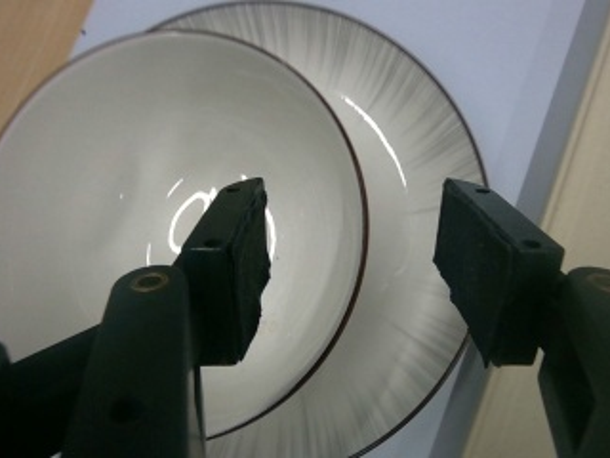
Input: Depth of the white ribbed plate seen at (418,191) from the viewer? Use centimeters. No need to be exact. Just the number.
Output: 17
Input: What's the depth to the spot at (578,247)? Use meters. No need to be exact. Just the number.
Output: 0.16
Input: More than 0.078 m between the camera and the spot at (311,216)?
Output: yes
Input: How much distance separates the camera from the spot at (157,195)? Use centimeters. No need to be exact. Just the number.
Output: 18
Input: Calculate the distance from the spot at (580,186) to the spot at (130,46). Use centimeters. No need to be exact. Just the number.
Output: 18
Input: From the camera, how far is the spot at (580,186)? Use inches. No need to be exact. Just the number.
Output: 7
